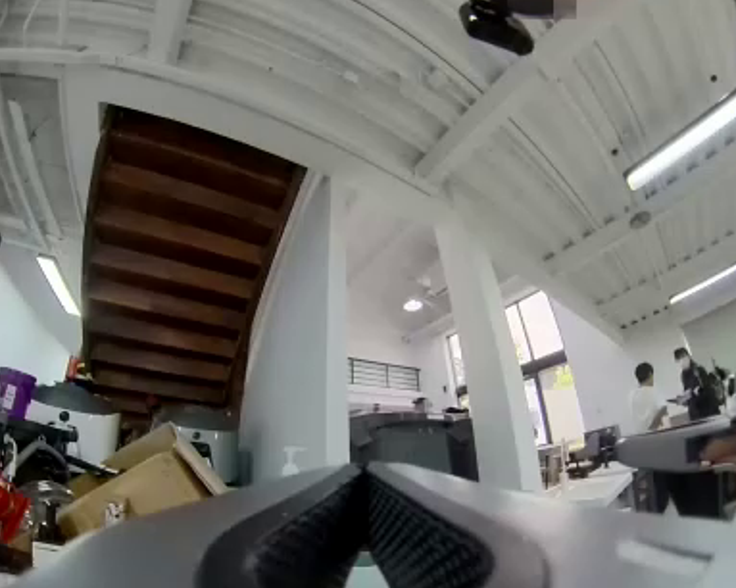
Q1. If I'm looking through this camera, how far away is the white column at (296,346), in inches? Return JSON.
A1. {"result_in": 54.0}

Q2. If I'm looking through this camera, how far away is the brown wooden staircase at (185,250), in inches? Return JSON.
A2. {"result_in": 66.0}

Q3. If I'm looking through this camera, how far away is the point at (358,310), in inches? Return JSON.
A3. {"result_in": 281.2}

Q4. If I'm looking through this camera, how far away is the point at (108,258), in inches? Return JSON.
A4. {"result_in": 56.5}

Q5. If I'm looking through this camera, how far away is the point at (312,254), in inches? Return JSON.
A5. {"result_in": 60.1}

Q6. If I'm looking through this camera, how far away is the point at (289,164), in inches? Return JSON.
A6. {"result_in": 68.8}

